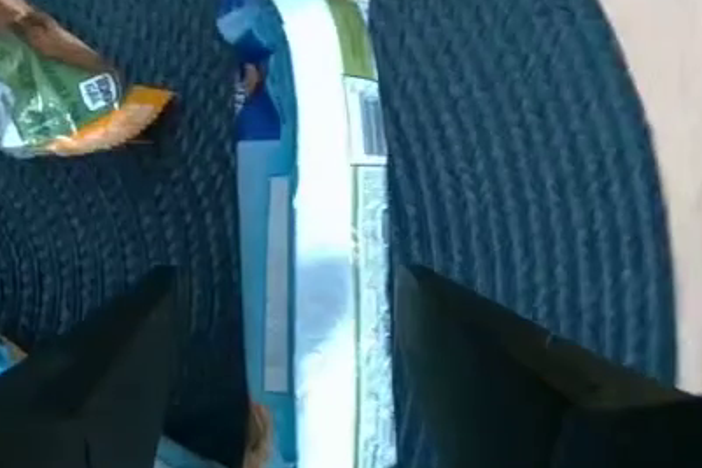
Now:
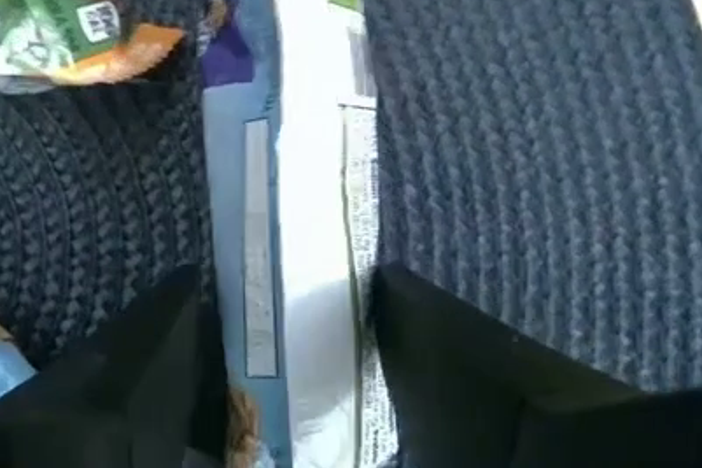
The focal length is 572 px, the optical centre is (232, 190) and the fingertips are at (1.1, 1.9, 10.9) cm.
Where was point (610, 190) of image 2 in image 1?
[551, 223]
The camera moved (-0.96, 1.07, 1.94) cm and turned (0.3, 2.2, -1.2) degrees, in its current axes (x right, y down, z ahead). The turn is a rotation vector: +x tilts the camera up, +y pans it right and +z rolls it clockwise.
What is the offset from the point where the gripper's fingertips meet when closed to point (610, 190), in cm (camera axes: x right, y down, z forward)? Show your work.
In image 1: (551, 223)
Lens distortion: small
Without the rotation = (551, 223) rotated by (-0.3, -2.2, 1.2) degrees = (522, 232)
Shift in x = 522 − 610 = -88 px
Pixels from centre = 522 − 232 = 290 px
Depth = (focal length × move right − pixels from centre × move ahead) ÷ shift = (572 × (-0.96) − 290 × 1.94) ÷ (-88) = (-549.12 − 562.6) ÷ (-88) = -1111.72 ÷ (-88) = 12.6 cm
Right of the camera = (x − centre x) × depth ÷ focal length = (610 − 232) × 12.6 ÷ 572 = 8.3 cm
Down from the camera = (y − centre y) × depth ÷ focal length = (190 − 190) × 12.6 ÷ 572 = 0.0 cm
From the fingertips = (right, down, depth) − fingertips = (8.3, 0.0, 12.6) − (1.1, 1.9, 10.9) = (7.2, -1.9, 1.7) cm
Is that point where the fingertips would close? no
